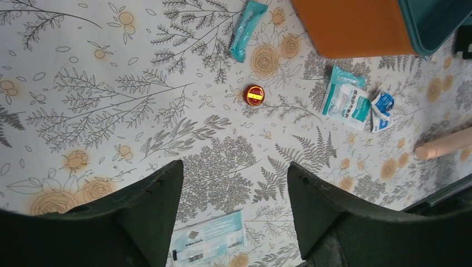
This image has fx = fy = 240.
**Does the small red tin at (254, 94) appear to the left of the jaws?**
No

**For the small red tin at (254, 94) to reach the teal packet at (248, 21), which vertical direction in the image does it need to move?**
Up

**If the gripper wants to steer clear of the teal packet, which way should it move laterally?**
Left

